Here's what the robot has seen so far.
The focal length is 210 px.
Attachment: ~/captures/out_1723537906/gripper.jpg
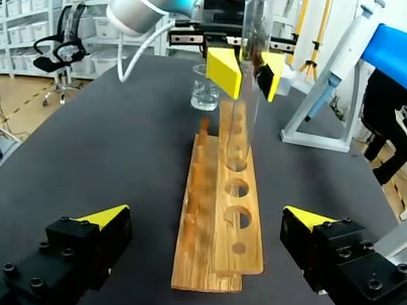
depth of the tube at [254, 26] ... 5 in
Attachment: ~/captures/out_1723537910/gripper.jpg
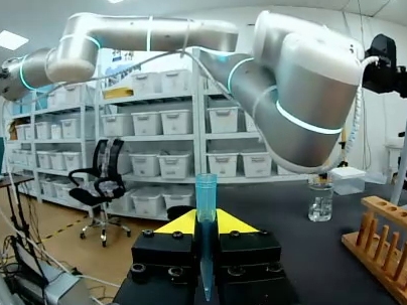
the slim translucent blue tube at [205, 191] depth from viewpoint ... 4 in
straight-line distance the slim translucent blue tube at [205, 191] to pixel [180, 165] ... 74 in
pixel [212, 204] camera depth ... 4 in
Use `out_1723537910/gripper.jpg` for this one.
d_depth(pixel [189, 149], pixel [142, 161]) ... 14 in
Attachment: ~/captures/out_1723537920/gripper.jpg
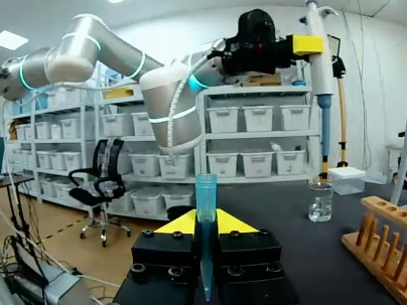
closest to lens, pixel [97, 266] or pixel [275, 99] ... pixel [97, 266]
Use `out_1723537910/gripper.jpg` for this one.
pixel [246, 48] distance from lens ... 91 in
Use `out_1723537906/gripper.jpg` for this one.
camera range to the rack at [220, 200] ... 7 in
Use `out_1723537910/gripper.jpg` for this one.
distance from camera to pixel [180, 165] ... 78 in
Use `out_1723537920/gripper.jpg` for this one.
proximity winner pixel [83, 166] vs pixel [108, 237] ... pixel [108, 237]
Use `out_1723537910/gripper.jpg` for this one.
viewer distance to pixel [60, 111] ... 94 in
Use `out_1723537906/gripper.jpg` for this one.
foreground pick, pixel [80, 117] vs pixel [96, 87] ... pixel [80, 117]
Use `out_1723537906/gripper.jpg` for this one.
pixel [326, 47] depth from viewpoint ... 75 in
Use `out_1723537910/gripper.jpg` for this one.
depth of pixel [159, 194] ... 85 in
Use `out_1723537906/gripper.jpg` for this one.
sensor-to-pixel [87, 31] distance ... 67 in
